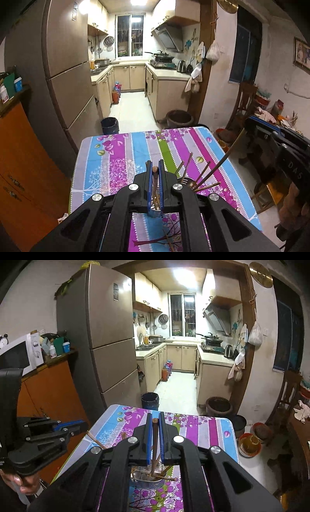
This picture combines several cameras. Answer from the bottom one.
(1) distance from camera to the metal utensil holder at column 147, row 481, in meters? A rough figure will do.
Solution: I'd say 0.24 m.
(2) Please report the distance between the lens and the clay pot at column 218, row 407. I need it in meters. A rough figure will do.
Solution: The depth is 1.51 m.
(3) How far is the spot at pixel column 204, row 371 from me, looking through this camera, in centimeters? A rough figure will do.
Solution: About 149 cm.
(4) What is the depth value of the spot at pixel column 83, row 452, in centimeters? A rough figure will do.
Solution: Looks like 44 cm.
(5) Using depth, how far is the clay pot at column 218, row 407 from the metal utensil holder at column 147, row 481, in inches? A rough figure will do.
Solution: I get 62 in.
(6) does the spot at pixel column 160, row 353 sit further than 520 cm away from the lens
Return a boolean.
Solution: False
